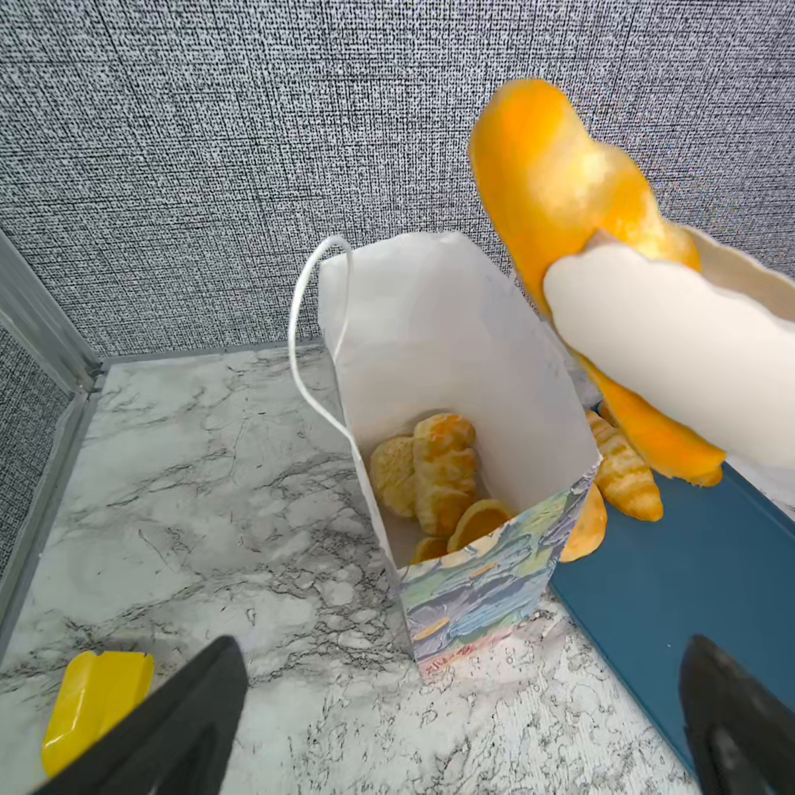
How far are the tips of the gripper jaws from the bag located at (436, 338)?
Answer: Approx. 33.6 cm.
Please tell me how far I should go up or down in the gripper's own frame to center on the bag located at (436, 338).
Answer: 4.4 cm down.
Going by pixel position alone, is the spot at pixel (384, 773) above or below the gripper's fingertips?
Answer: Below.
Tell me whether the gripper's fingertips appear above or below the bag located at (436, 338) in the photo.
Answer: Below.
